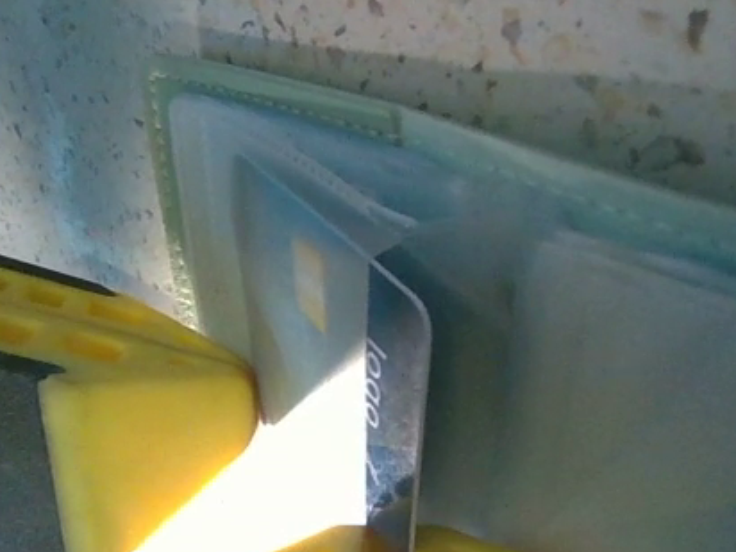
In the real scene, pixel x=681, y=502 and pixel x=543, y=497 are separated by 2 cm, point to point.
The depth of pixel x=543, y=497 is 9 cm.
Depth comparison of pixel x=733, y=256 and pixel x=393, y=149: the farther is pixel x=393, y=149.
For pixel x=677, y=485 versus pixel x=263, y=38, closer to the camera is pixel x=677, y=485.
